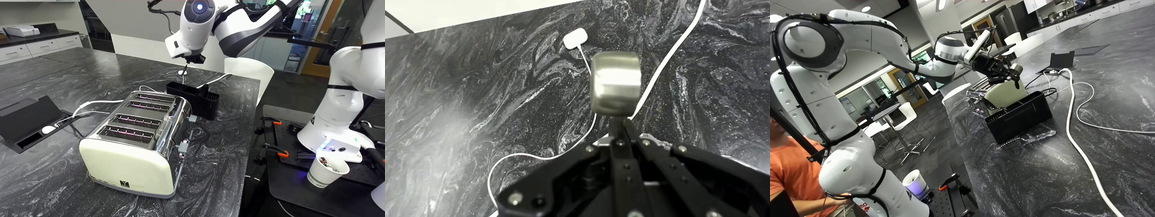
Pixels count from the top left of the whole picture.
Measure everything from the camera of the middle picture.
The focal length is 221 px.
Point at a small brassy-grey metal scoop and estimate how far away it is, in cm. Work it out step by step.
Location: (616, 84)
Edges: (614, 116), (617, 51)
Apparent size = √((617 − 614)² + (116 − 51)²) = 65 px
Actual size ≈ 4.1 cm
Distance = focal length × actual size / apparent size = 221 × 4.1 / 65 = 13.9 cm
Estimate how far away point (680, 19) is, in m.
0.477
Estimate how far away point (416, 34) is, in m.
0.910
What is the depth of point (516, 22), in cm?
69.1
